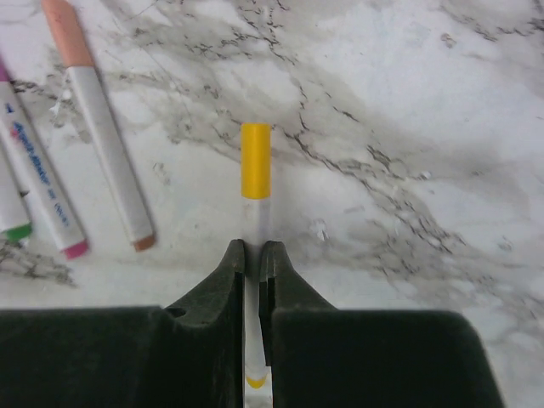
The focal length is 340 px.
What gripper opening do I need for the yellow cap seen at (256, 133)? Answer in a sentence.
It's about 1.1 centimetres across.
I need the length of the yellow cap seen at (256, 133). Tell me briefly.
Roughly 3.0 centimetres.
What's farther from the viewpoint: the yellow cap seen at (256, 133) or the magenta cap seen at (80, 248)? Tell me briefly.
The magenta cap, by depth.
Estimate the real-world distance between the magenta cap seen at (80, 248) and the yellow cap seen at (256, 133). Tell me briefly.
approx 11.6 centimetres
